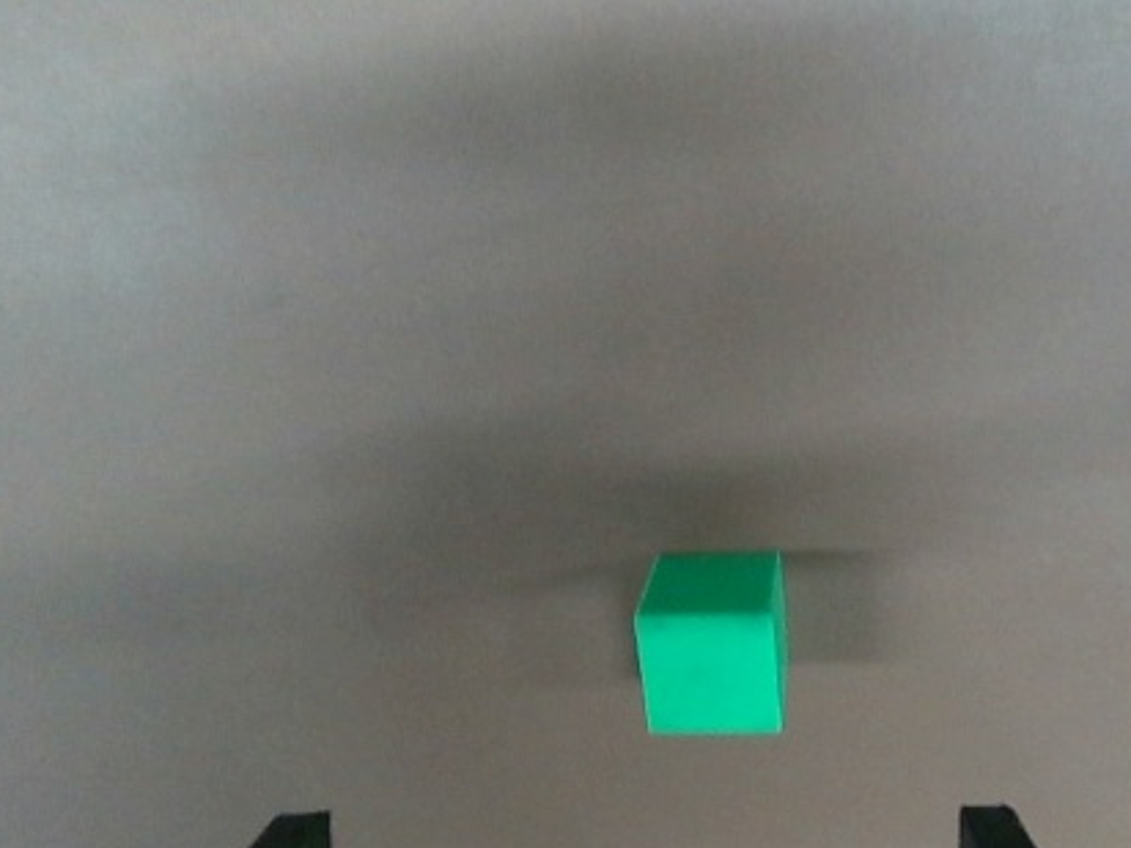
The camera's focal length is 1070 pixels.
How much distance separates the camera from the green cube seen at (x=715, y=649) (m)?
0.266 m
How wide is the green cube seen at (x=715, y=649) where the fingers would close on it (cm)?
3.7 cm
